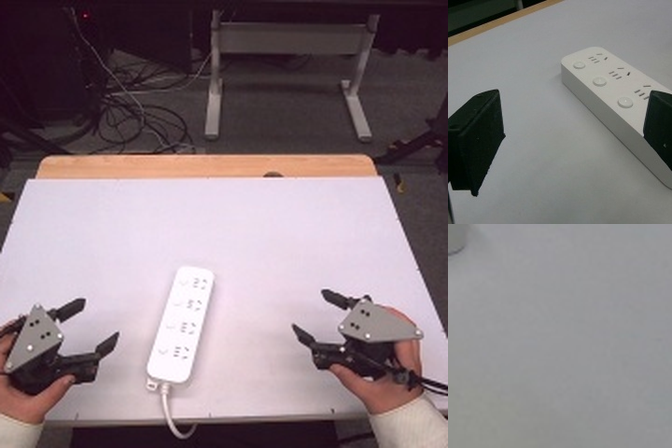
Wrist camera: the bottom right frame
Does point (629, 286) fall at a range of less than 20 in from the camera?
Yes
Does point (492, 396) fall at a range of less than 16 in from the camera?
Yes
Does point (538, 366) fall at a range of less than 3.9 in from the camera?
No
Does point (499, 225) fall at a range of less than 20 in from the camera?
Yes
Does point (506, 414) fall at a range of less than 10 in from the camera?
Yes
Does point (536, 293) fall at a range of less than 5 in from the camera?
No
